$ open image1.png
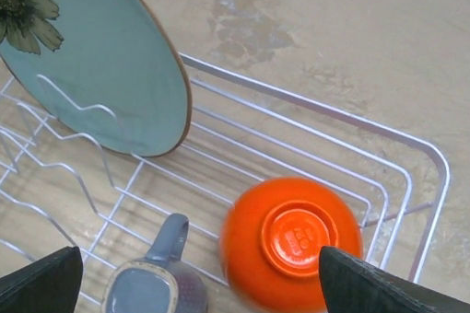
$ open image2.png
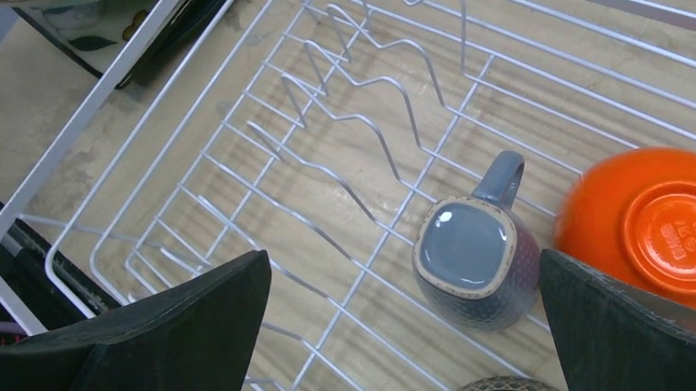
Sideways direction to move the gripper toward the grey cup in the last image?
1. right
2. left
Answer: 1. right
